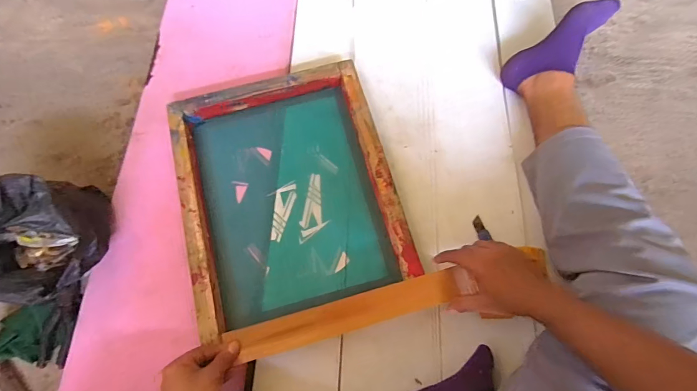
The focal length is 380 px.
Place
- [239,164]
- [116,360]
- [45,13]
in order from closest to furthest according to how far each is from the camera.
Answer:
[116,360] → [239,164] → [45,13]

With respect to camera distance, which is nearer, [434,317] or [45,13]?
[434,317]

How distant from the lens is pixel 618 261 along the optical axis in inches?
20.51

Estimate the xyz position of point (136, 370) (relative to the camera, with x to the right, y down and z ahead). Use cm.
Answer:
(-31.8, 26.3, 57.0)

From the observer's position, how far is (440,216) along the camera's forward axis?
66.7 centimetres

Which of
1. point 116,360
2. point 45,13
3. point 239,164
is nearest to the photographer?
point 116,360

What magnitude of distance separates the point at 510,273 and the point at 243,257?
0.414 metres

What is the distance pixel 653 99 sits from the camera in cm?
74.4

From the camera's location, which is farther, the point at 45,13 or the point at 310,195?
the point at 45,13

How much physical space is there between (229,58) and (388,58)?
12.56 inches

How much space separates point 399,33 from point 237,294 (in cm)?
60.4

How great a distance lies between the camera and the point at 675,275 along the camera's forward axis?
47.1 cm

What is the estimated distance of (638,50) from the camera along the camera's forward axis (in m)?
0.737

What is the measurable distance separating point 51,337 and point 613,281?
0.835 m

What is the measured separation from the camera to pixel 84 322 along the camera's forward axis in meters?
0.587

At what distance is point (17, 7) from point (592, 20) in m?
1.134

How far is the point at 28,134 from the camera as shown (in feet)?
2.333

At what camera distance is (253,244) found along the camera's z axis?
645mm

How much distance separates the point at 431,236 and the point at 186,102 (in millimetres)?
500

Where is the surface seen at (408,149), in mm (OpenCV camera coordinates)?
(111, -85, 708)

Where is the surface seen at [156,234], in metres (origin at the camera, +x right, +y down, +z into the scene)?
(-0.320, 0.065, 0.635)

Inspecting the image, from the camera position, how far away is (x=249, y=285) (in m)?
0.624

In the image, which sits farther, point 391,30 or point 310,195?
point 391,30
